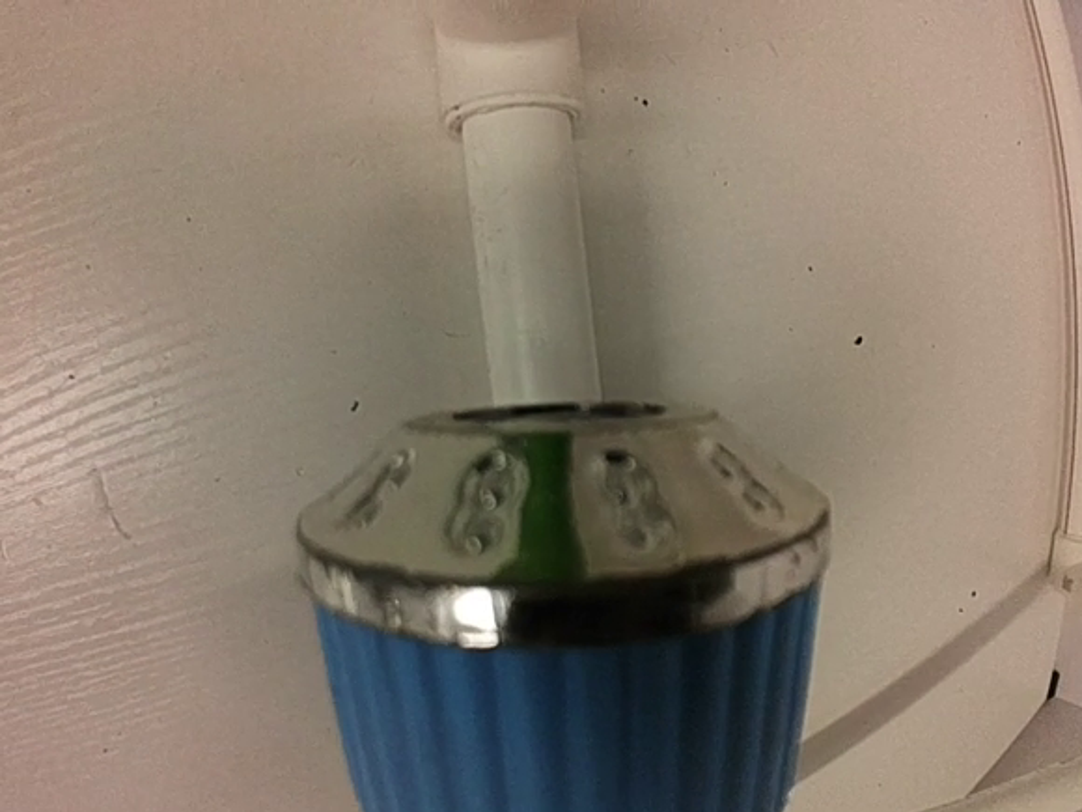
Question: Tell me if the white fitting at (519,159) is wider than 6 centimetres. (yes/no)
Answer: No.

